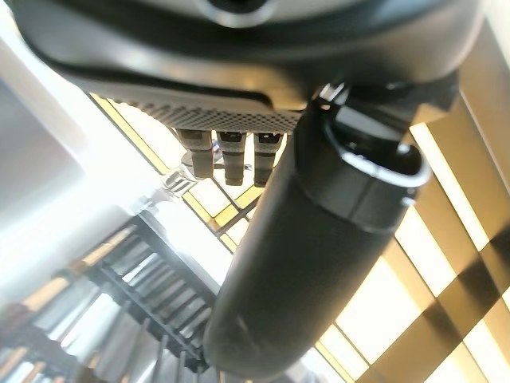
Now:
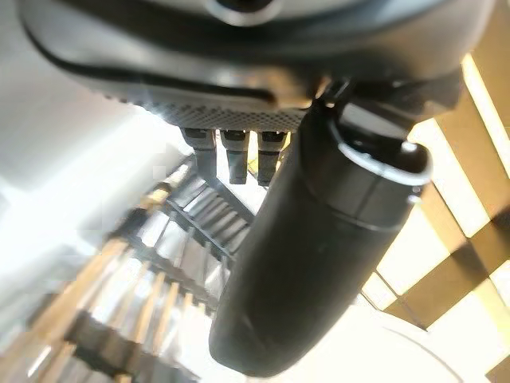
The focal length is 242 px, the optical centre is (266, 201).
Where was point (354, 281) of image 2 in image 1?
on the gripper
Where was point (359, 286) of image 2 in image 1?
on the gripper
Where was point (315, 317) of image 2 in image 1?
on the gripper
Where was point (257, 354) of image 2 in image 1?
on the gripper
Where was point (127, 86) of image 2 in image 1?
on the gripper
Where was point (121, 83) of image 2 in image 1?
on the gripper
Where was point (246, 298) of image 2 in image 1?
on the gripper
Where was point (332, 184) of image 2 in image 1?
on the gripper
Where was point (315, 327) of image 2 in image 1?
on the gripper
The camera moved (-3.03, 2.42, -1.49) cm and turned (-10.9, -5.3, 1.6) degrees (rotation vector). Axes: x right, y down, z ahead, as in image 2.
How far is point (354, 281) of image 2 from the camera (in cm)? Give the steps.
Same point in image 1: it moves with the camera, so can't triangulate
Depth ≈ 6.3 cm
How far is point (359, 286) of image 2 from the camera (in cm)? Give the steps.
Same point in image 1: it moves with the camera, so can't triangulate
Depth ≈ 6.6 cm
